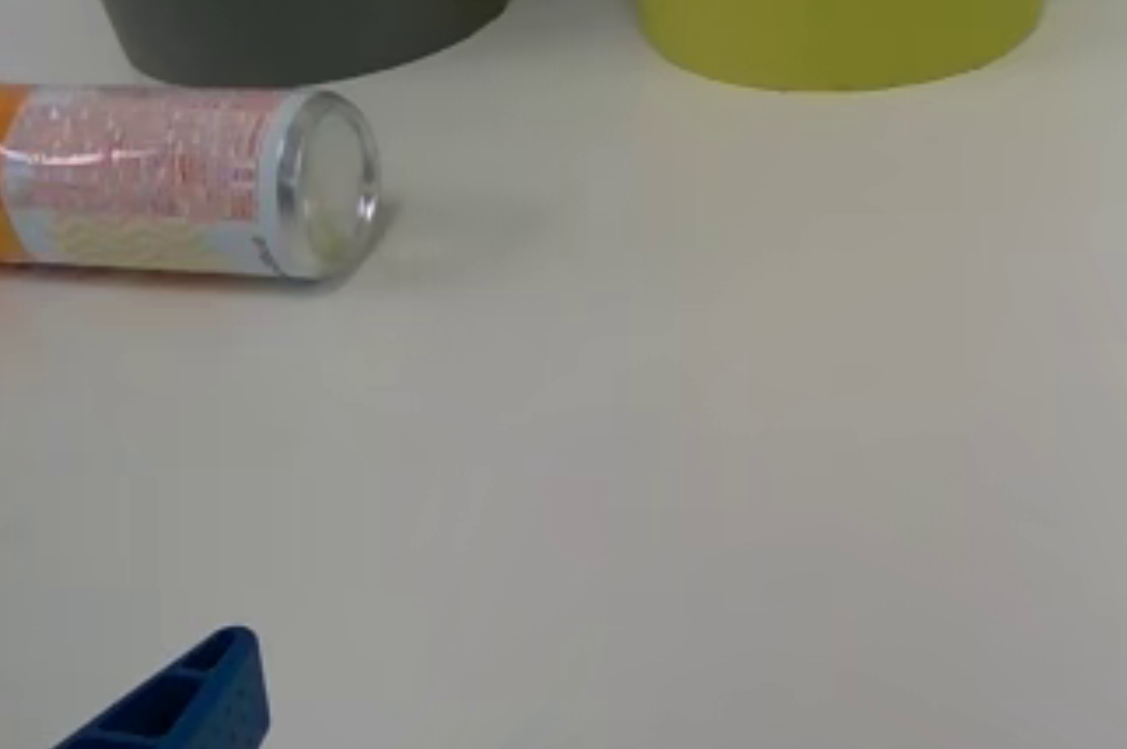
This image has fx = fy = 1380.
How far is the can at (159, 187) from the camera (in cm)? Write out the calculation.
Physical size ~ 5.2 cm
Endpoints: (158, 275), (162, 89)
Apparent size = sqrt((162 - 158)**2 + (275 - 89)**2) = 186 px
Distance = focal length * physical size / apparent size = 1380 * 5.2 / 186 = 38.6 cm
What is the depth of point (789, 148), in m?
0.447
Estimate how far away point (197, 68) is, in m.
0.512
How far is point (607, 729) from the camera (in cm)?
24.8
